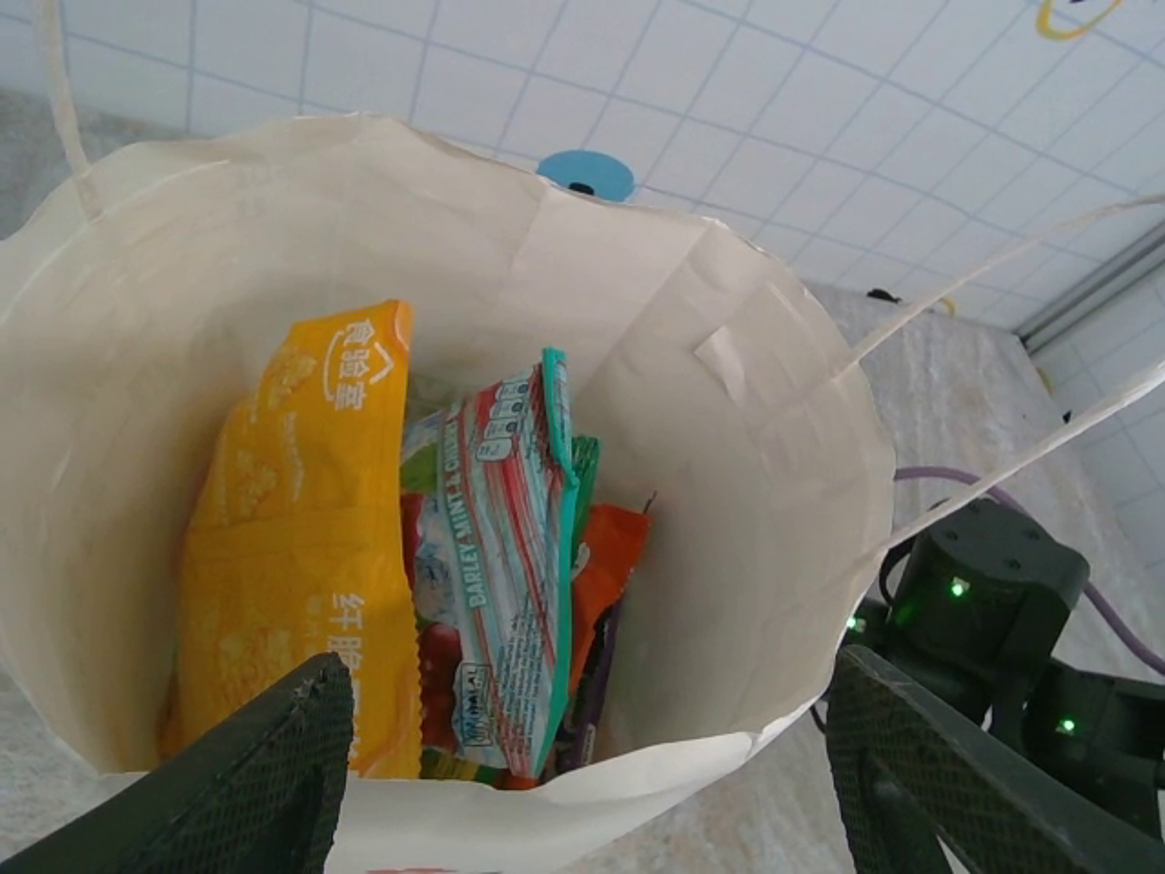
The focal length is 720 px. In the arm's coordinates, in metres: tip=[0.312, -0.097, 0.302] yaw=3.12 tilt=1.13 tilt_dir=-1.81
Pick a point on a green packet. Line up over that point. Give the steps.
Green packet: pixel (501, 567)
Going straight down, the gripper lands at: (421, 791)
Gap right in the image ≈ 0.018 m
Gap up in the image ≈ 0.062 m
Image right, in the arm's axes = (cos(yaw), sin(yaw)) = (cos(3.12), sin(3.12)) = (-1.000, 0.022)
Image up, in the arm's axes = (-sin(yaw), cos(yaw)) = (-0.022, -1.000)
Move = gap right × image right + gap up × image up = 0.018 × (-1.000, 0.022) + 0.062 × (-0.022, -1.000) = (-0.019, -0.062) m
Target = tip + move = (0.312, -0.097) + (-0.019, -0.062) = (0.293, -0.159) m
Length of the move = √((-0.019)² + (-0.062)²) = 0.065 m
Lined up before the move (within 0.02 m)? 0.065 ≥ 0.02, so no
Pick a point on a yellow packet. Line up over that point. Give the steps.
Yellow packet: pixel (301, 548)
Going straight down, the gripper lands at: (421, 791)
Gap right in the image ≈ -0.038 m
Gap up in the image ≈ 0.054 m
Image right, in the arm's axes = (cos(yaw), sin(yaw)) = (cos(3.12), sin(3.12)) = (-1.000, 0.022)
Image up, in the arm's axes = (-sin(yaw), cos(yaw)) = (-0.022, -1.000)
Move = gap right × image right + gap up × image up = -0.038 × (-1.000, 0.022) + 0.054 × (-0.022, -1.000) = (0.037, -0.055) m
Target = tip + move = (0.312, -0.097) + (0.037, -0.055) = (0.349, -0.152) m
Length of the move = √(0.037² + (-0.055)²) = 0.066 m
Lined up before the move (within 0.02 m)? 0.066 ≥ 0.02, so no
